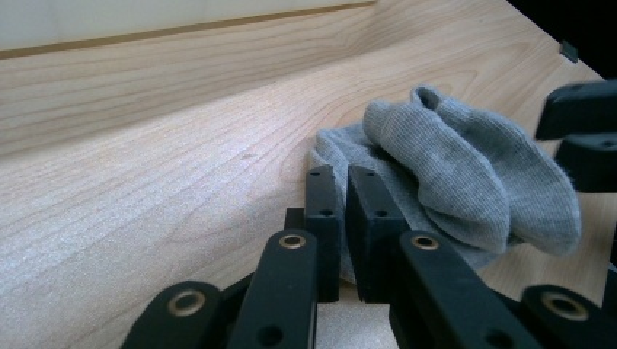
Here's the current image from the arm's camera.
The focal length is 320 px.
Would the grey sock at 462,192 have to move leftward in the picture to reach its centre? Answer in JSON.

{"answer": "yes"}

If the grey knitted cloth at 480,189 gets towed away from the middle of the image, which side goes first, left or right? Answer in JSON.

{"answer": "right"}

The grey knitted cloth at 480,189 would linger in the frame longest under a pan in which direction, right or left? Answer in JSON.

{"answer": "right"}

